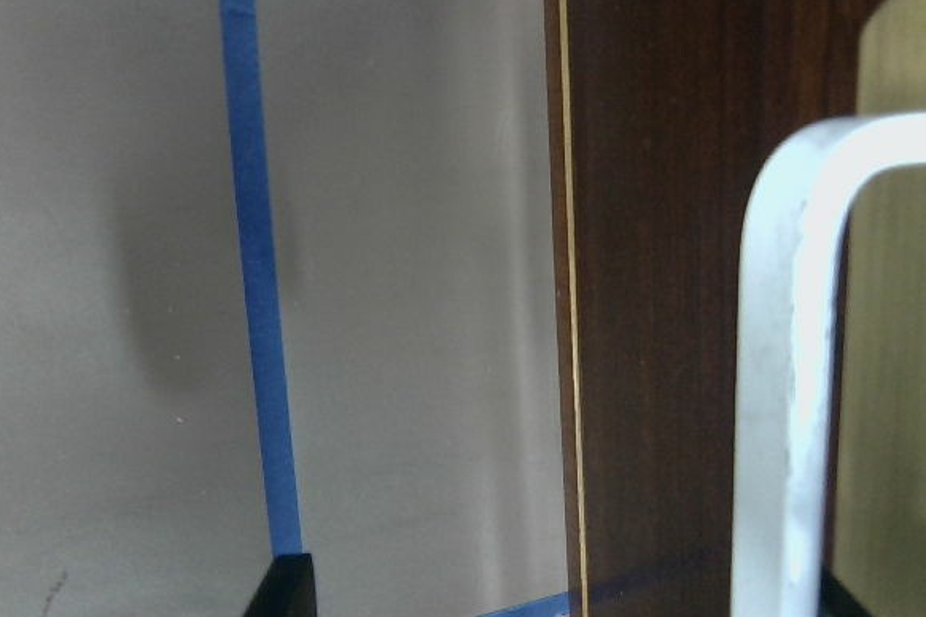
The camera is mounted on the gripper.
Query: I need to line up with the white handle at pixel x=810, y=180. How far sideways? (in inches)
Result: 1.7 inches right
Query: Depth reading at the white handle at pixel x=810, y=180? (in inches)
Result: 4.7 inches
